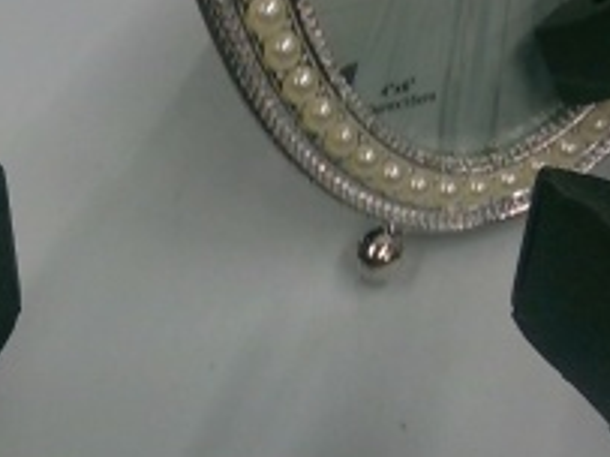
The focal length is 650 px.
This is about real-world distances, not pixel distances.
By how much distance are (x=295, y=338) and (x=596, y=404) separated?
0.247 ft

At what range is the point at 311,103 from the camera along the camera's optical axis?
124 mm

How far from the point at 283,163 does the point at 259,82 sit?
68mm

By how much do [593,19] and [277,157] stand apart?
0.084 m

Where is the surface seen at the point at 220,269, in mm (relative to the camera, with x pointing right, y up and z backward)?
(-21, -10, -163)

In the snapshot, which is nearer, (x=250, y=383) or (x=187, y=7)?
(x=250, y=383)

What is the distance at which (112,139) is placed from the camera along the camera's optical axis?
18.8cm

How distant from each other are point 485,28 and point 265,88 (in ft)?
0.182

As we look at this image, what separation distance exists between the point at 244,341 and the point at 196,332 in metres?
0.012

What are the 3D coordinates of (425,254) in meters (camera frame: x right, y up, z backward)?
(0.029, -0.006, -0.168)

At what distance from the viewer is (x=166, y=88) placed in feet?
0.660

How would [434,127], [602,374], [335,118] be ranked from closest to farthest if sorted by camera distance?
[602,374]
[335,118]
[434,127]

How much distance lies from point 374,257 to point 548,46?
6.0 centimetres

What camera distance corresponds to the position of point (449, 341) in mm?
154

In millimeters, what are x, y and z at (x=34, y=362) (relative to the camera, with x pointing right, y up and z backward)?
(-63, -31, -145)

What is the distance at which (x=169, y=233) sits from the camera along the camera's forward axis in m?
0.169

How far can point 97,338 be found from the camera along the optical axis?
149mm

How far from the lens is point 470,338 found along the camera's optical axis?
0.155 meters

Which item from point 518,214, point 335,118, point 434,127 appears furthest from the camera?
point 518,214

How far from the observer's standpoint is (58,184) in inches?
6.94

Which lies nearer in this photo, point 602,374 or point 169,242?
point 602,374

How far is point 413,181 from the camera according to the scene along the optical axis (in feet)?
0.482
